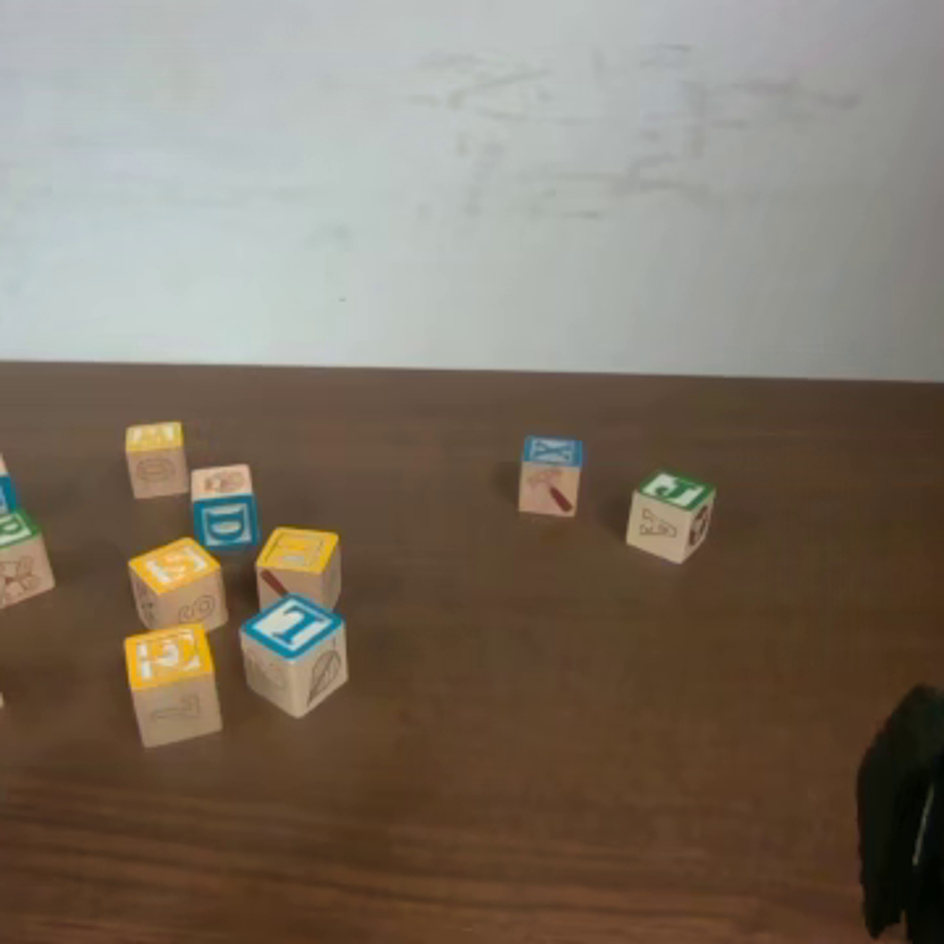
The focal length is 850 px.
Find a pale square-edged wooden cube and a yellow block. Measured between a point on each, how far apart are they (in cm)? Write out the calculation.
Pale square-edged wooden cube: pixel (297, 633), depth ~ 33.0 cm
Yellow block: pixel (169, 656), depth ~ 31.9 cm
Difference across the image ~ 4.8 cm
Depth difference = 33.0 - 31.9 = 1.1 cm
Distance = sqrt(difference across the image**2 + depth difference**2) = sqrt(4.8**2 + 1.1**2) = 4.9 cm
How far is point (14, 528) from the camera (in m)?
0.39
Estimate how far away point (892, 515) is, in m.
0.45
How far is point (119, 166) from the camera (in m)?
0.57
